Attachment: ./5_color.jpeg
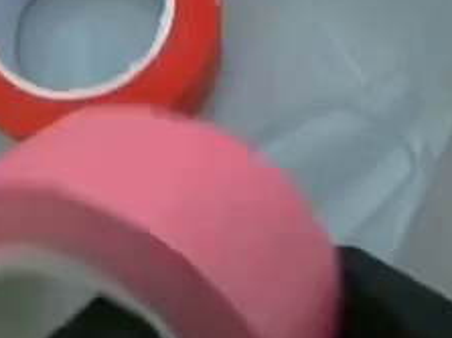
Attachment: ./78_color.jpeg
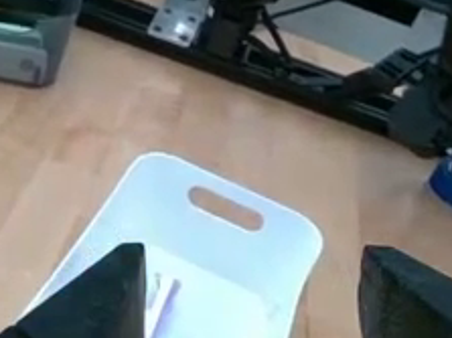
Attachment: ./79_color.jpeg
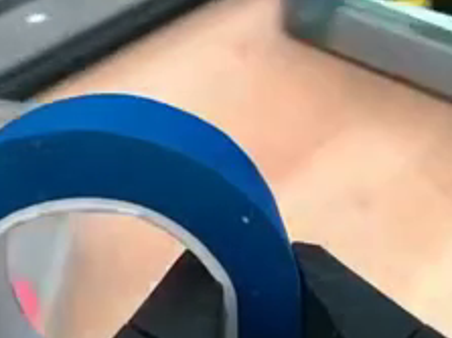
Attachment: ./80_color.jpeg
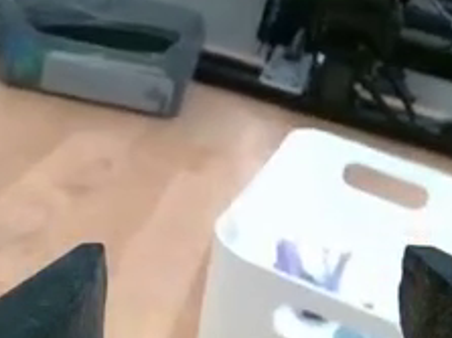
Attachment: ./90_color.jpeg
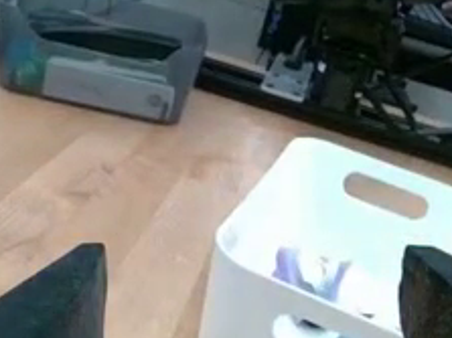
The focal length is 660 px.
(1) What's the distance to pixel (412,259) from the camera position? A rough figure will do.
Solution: 103 mm
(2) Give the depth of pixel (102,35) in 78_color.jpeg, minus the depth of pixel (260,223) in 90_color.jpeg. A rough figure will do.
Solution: 320 mm
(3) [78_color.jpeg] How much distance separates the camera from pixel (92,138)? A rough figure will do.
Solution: 583 mm
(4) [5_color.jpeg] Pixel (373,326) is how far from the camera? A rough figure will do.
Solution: 85 mm
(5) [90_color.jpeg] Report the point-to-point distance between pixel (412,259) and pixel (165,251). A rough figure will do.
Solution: 341 mm
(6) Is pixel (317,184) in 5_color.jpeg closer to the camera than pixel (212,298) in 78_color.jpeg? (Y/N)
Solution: Y
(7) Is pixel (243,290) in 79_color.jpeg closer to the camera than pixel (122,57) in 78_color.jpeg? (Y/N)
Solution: Y
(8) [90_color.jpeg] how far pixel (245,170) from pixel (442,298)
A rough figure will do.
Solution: 493 mm
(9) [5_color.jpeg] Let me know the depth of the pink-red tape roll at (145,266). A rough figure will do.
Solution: 73 mm
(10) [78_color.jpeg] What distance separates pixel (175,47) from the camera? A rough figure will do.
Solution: 730 mm
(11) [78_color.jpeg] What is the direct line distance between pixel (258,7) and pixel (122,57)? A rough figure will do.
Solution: 158 mm
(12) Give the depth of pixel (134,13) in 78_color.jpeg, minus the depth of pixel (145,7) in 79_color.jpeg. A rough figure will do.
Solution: 270 mm
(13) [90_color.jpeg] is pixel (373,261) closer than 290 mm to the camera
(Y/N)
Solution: N
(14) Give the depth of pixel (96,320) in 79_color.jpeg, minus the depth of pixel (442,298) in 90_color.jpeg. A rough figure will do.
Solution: 242 mm
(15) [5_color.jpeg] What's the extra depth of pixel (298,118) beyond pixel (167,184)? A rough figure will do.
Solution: 74 mm
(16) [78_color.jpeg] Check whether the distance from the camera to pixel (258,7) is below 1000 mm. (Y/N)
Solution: Y
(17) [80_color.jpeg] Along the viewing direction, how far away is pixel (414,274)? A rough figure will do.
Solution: 102 mm
